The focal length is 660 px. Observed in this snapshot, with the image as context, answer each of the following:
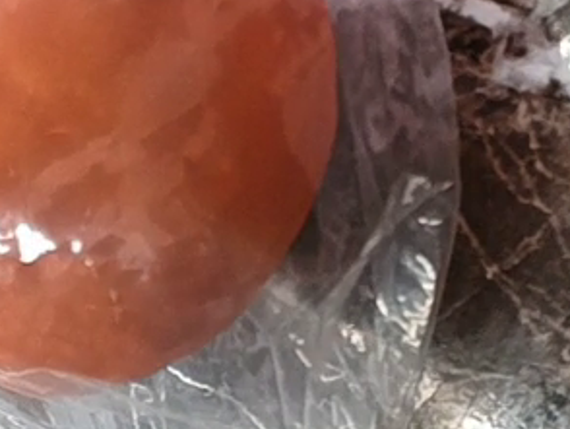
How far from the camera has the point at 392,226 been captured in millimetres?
93

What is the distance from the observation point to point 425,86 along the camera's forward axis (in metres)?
0.09

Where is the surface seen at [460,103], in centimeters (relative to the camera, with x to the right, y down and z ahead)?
(2.3, -1.5, 8.5)

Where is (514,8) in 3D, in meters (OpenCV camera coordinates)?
(0.029, -0.026, 0.078)

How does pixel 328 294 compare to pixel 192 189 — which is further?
pixel 328 294

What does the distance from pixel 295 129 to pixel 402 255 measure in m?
0.02

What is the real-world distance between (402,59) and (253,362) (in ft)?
0.17

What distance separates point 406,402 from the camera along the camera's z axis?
0.296 feet

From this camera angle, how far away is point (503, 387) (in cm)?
7.8

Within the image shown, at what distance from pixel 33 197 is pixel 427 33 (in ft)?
0.19

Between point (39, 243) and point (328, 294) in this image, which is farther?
point (328, 294)

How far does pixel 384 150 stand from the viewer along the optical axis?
9.4 cm

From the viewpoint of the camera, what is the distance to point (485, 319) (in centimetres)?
8.1

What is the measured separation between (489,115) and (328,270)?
3.4 cm

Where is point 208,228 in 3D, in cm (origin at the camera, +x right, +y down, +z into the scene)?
(-0.9, 0.2, 8.0)

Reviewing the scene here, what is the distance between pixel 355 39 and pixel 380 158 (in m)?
0.02

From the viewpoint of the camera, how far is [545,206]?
7.5 centimetres

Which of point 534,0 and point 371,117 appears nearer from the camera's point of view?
point 534,0

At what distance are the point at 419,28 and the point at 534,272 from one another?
3.8 centimetres

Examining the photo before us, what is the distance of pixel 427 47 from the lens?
0.293ft

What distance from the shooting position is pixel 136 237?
0.256 ft
